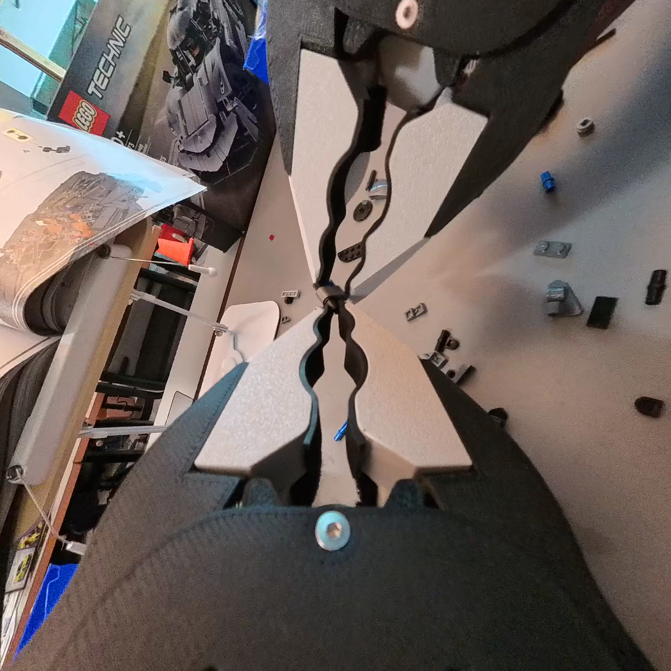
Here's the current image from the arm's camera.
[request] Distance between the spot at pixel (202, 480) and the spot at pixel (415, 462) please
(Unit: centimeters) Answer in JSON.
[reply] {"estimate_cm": 4.7}
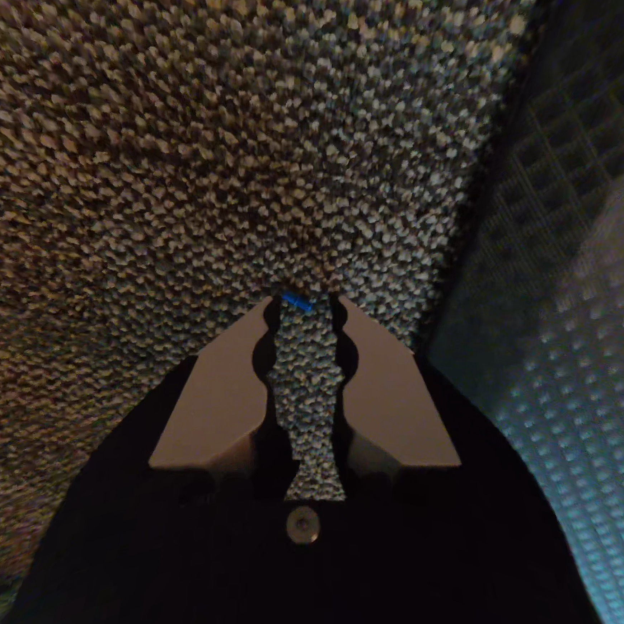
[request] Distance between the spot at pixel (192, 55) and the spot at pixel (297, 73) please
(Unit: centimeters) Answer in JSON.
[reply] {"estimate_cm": 4.5}
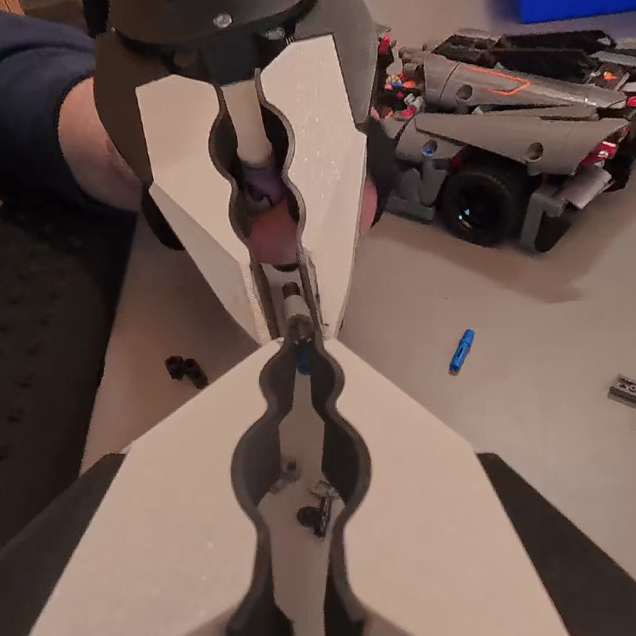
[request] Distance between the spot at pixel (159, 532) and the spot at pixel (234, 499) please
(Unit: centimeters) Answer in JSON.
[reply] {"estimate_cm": 1.2}
